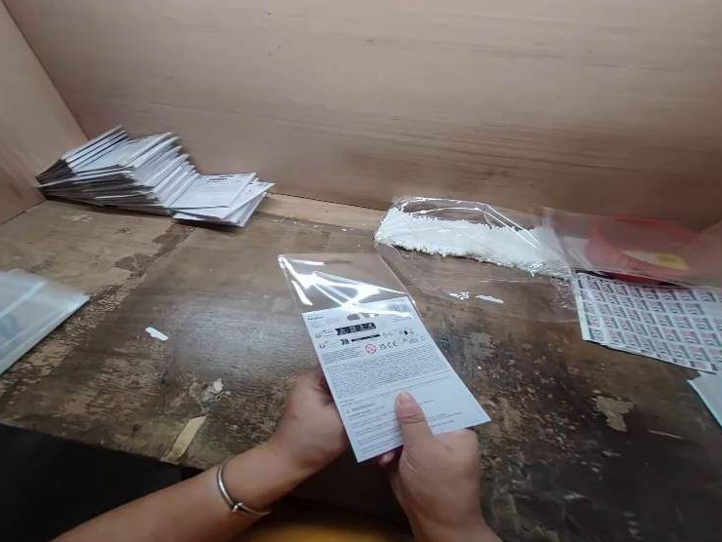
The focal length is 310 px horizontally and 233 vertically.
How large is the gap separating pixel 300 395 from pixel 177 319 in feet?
0.758

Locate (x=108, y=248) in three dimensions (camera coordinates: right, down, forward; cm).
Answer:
(-40.5, -4.9, 44.4)

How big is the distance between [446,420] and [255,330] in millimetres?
247

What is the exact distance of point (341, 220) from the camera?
59.1 centimetres

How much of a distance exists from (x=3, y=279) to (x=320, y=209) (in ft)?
1.662

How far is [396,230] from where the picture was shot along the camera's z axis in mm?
565

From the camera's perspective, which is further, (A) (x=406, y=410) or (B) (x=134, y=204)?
(B) (x=134, y=204)

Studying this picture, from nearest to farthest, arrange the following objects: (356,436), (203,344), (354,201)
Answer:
(356,436)
(203,344)
(354,201)

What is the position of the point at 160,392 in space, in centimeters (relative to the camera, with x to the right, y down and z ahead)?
(-21.8, 17.5, 30.0)

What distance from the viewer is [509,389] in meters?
0.385

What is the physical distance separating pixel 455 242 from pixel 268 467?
1.572ft

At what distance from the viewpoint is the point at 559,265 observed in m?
0.535

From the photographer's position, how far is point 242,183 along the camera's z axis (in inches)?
22.12

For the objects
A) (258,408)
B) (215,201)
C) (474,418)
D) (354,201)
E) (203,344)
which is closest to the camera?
(474,418)

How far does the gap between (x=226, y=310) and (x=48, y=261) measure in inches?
12.10

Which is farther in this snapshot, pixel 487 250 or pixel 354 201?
pixel 354 201

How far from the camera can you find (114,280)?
0.402 meters

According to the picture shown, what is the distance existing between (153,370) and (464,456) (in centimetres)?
32.3

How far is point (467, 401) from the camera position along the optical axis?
0.875 feet

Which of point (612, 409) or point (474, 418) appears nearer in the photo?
point (474, 418)

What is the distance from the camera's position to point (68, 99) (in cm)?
49.4

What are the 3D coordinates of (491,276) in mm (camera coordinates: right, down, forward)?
(211, 13, 548)

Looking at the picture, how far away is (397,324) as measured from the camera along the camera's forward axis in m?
0.306
